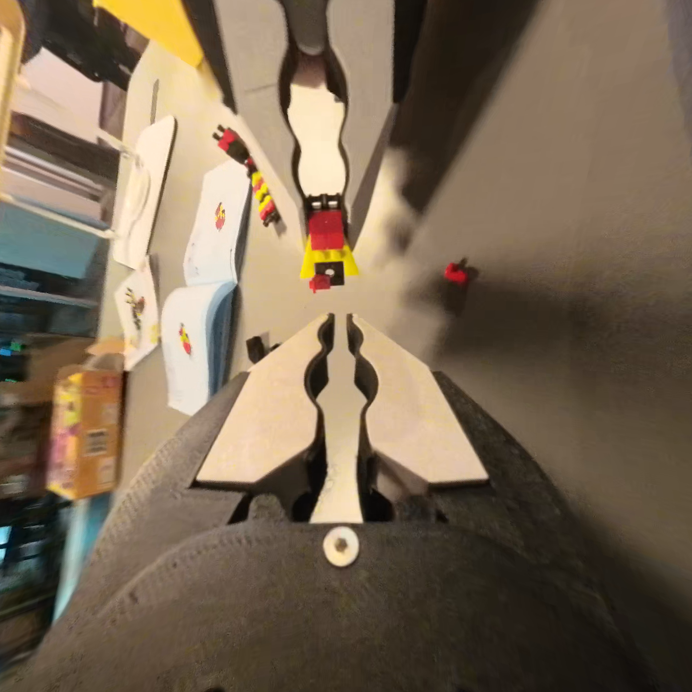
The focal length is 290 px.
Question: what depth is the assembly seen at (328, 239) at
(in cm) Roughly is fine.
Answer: about 14 centimeters

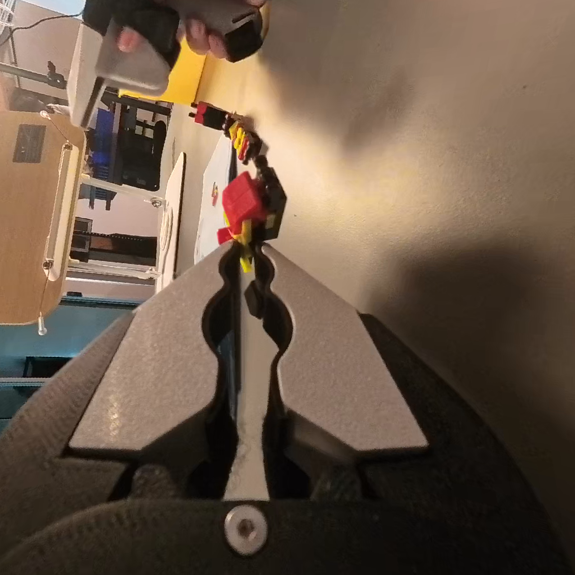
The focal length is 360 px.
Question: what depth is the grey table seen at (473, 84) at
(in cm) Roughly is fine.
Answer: about 11 centimeters

